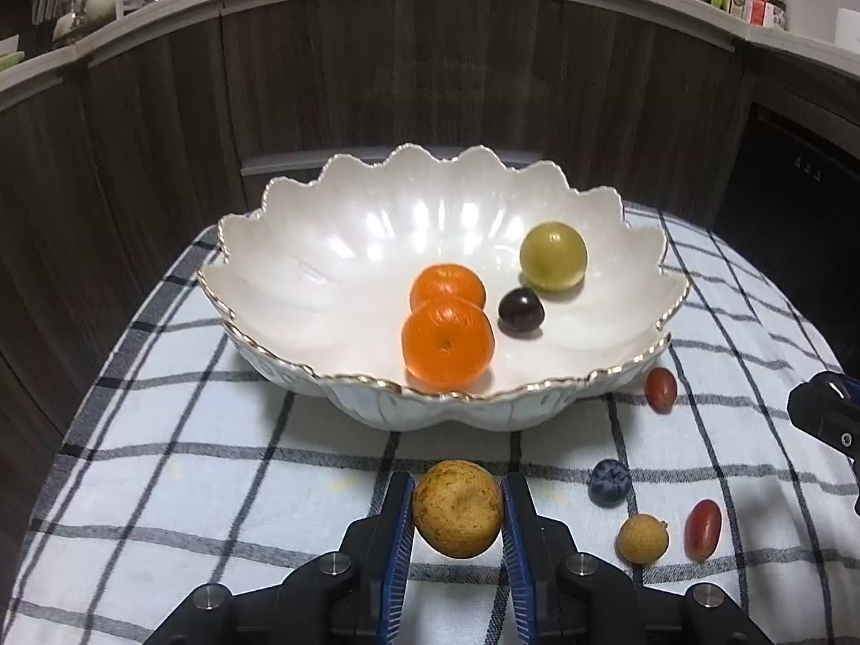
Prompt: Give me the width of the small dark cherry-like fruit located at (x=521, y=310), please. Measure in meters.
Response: I'd say 0.028 meters.

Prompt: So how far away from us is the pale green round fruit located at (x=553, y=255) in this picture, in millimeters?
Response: That's 261 millimeters.

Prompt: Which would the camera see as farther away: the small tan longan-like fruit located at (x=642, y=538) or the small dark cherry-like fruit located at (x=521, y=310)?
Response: The small dark cherry-like fruit.

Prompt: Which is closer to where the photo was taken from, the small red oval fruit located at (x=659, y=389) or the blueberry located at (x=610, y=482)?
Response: The blueberry, by the look of it.

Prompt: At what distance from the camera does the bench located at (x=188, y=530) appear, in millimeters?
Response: About 160 millimeters.

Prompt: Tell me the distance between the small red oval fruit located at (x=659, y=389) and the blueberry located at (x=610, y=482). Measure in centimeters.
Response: ~7.5 centimeters

